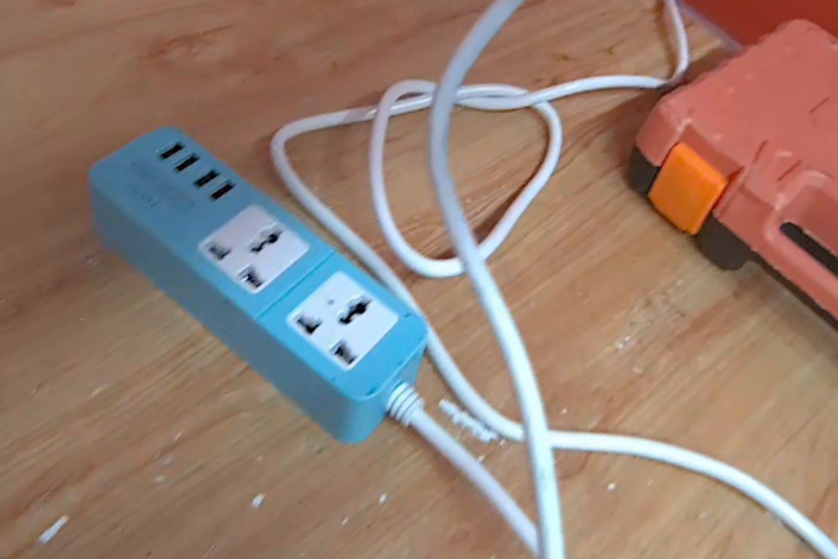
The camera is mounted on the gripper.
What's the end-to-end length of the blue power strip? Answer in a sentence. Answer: I'd put the blue power strip at 6.3 inches.
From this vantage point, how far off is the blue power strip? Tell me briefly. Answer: 12.9 inches or so.
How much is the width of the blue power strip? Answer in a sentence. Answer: I'd put it at 2.2 inches.
